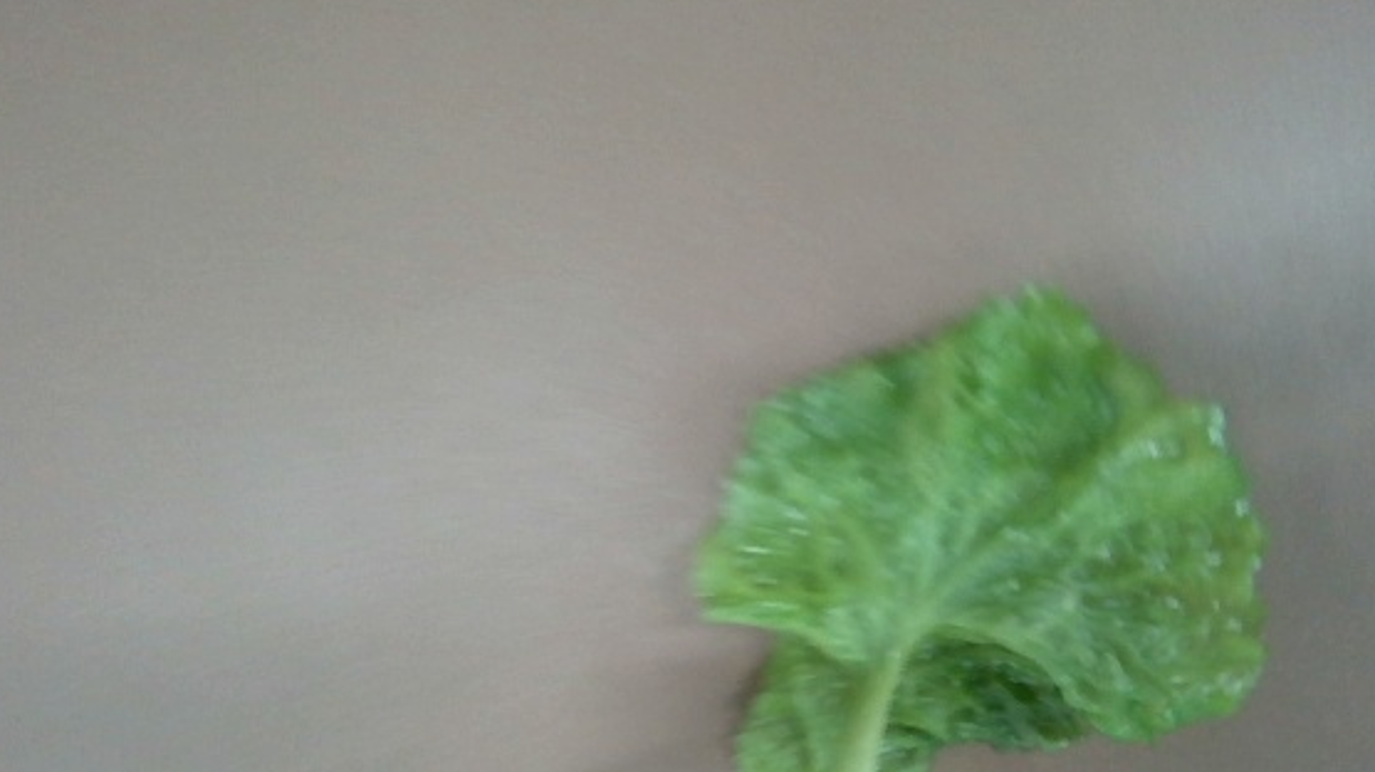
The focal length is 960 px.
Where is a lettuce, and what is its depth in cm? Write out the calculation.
Pixel: (995, 545)
Opposite edges: (740, 767), (1185, 401)
Size in the image = sqrt((1185 - 740)^2 + (767 - 401)^2) = 576 px
True size ≈ 13.8 cm
Distance from the camera = focal length * true size / size in the image = 960 * 13.8 / 576 = 23.0 cm
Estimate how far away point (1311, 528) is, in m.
0.239
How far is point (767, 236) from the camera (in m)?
0.236
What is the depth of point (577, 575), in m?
0.244
